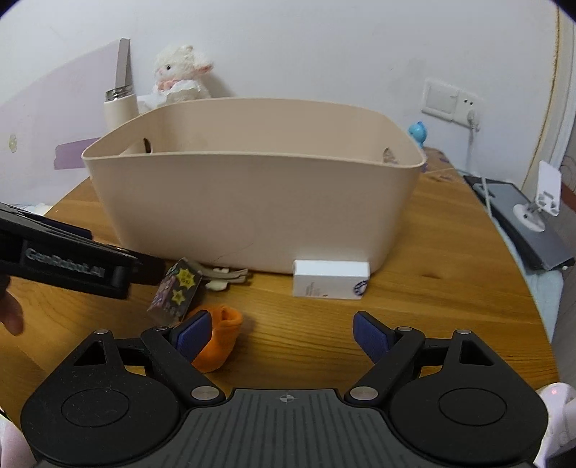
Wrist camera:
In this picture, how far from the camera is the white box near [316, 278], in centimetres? 20 centimetres.
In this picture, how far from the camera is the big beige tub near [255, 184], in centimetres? 17 centimetres.
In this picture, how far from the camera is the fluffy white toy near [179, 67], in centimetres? 45 centimetres.
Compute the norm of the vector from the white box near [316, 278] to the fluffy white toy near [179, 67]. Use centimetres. 56 centimetres.
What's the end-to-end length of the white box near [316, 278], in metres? 0.06 metres.
